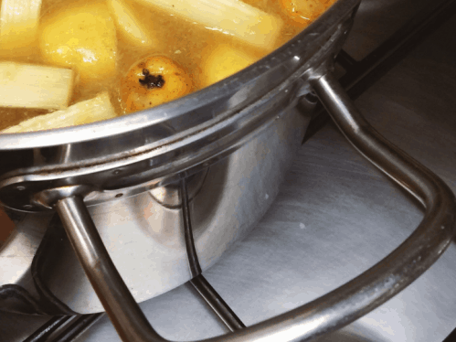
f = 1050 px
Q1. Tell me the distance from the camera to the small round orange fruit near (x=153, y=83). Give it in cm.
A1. 55 centimetres

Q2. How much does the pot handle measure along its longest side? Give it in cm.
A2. 14 centimetres

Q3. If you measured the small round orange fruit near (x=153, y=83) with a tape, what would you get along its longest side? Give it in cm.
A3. 4 centimetres

